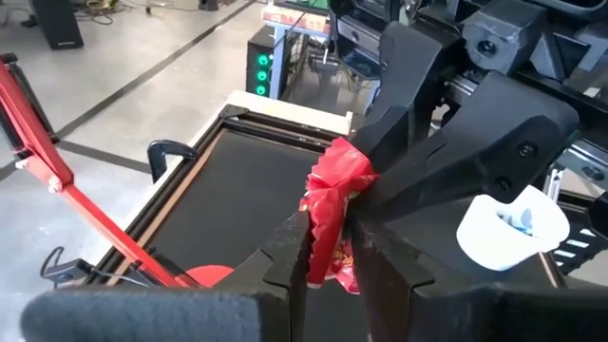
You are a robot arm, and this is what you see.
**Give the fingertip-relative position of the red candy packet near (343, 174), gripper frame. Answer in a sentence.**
The fingertips will meet the red candy packet after a gripper-frame move of 0.1 inches right, 0.7 inches up and 0.2 inches forward.

